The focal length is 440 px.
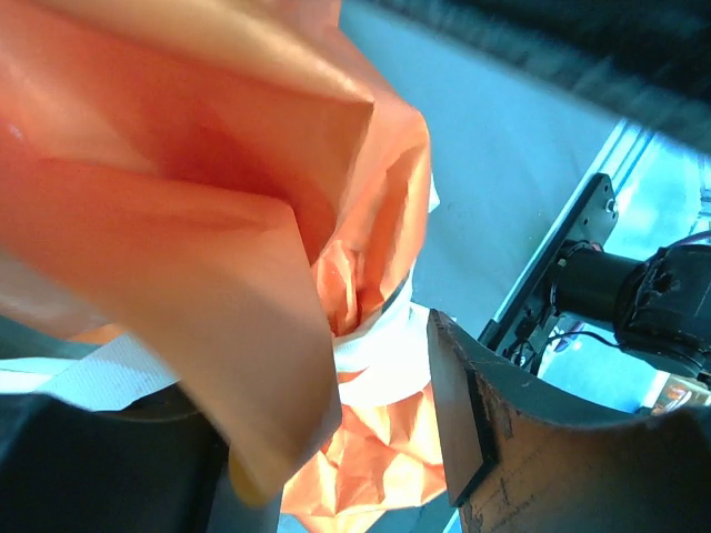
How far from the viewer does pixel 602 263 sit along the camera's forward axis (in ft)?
1.15

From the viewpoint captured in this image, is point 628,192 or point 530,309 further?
point 628,192

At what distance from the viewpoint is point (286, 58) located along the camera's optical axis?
11.3 centimetres

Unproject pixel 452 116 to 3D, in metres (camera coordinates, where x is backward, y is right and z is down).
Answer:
(-0.259, 0.055, -0.091)

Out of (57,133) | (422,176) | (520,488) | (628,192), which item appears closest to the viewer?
(520,488)

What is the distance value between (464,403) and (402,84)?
18.6cm

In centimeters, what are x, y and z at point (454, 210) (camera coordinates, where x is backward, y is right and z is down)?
(-28.5, 6.2, -3.7)

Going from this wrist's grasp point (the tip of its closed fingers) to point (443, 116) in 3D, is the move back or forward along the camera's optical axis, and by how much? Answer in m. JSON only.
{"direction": "forward", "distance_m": 0.105}

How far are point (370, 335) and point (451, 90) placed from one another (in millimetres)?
163

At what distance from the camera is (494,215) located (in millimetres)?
315

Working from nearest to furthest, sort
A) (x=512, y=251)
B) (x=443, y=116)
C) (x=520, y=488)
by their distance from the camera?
(x=520, y=488) < (x=443, y=116) < (x=512, y=251)

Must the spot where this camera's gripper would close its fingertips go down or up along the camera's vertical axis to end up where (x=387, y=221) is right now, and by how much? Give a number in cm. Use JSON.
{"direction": "up", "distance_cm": 3.6}

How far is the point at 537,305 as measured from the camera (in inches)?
14.60

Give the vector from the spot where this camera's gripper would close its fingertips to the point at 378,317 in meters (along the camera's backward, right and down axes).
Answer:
(-0.017, 0.006, 0.000)

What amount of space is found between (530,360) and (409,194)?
29.2 cm

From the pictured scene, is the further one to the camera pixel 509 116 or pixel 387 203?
pixel 509 116

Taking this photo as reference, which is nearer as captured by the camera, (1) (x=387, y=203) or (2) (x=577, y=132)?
(1) (x=387, y=203)

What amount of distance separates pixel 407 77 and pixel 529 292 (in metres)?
0.21

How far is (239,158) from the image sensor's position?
0.428 ft

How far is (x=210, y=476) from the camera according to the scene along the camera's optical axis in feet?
0.21

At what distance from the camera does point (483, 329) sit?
350 mm

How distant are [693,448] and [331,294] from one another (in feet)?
0.45

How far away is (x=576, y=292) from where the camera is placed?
1.166ft

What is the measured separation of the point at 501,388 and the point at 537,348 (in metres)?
0.33

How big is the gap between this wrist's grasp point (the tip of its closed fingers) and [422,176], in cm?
5.6

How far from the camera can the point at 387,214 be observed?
0.517 feet

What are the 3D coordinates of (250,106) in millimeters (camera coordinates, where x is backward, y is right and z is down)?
(-121, -31, -45)
